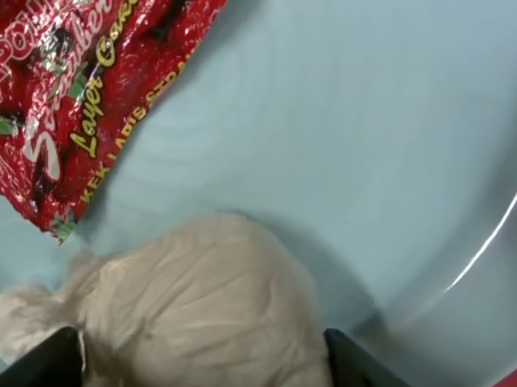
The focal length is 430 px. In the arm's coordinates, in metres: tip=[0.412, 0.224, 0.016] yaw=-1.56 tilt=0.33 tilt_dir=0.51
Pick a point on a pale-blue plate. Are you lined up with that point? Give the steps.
Pale-blue plate: pixel (395, 112)
Spot straight below the gripper: (198, 348)
Error right in the picture ≈ 0.041 m
Error up in the picture ≈ 0.052 m
Picture right, in the arm's axes = (cos(yaw), sin(yaw)) = (cos(-1.56), sin(-1.56)) = (0.011, -1.000)
Picture up, in the arm's axes = (-sin(yaw), cos(yaw)) = (1.000, 0.011)
Move = error right × picture right + error up × picture up = 0.041 × (0.011, -1.000) + 0.052 × (1.000, 0.011) = (0.052, -0.040) m
Goal = tip + move = (0.412, 0.224) + (0.052, -0.040) = (0.464, 0.184) m
Distance to move = √(0.052² + (-0.040)²) = 0.066 m
Lined up (within 0.02 m)? 0.066 ≥ 0.02, so no
